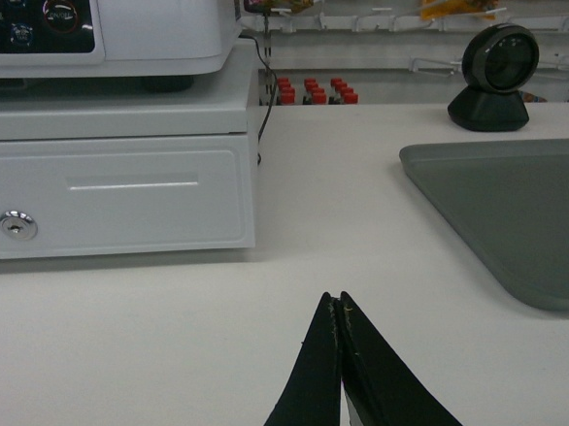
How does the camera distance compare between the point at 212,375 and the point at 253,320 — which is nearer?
the point at 212,375

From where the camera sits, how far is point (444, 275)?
0.27m

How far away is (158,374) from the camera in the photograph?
0.20 m

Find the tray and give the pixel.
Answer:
(523, 211)

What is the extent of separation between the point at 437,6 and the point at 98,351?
46.52 inches

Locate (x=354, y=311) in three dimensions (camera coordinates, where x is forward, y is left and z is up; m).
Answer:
(0.088, -0.016, -0.022)

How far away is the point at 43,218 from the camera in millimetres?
249

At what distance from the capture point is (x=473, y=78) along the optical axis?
1.790 ft

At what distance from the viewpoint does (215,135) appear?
9.14 inches

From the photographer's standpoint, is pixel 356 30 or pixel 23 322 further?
pixel 356 30

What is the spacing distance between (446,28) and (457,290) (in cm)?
107.8

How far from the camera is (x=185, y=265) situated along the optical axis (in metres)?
0.28

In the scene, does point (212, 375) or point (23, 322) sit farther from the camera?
point (23, 322)

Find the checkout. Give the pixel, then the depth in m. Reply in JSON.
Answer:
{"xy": [272, 269], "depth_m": 0.277}

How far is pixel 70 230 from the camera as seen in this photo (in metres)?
0.25

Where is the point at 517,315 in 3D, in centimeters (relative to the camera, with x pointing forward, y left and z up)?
(23.1, -14.1, -6.3)

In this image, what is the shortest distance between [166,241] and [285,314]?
9.5 centimetres

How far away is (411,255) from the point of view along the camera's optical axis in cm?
29.0

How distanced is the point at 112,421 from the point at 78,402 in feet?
0.07
